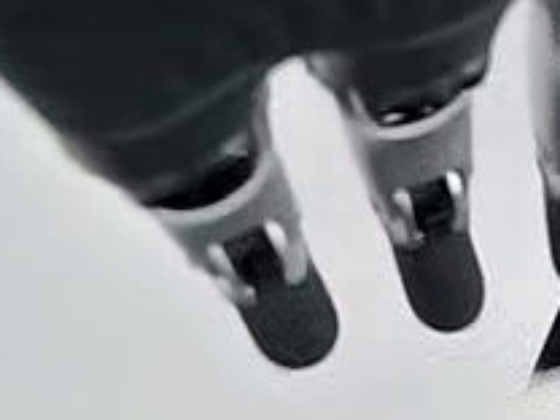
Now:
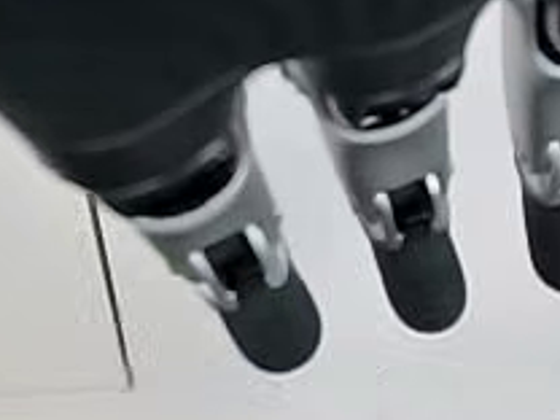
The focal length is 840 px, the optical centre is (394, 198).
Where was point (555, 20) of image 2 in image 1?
on the gripper
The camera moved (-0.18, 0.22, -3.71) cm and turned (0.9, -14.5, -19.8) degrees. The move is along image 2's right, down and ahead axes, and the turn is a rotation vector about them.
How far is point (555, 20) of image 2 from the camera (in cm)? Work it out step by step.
Match in image 1: it moves with the camera, so can't triangulate
Estimated depth: about 9.9 cm
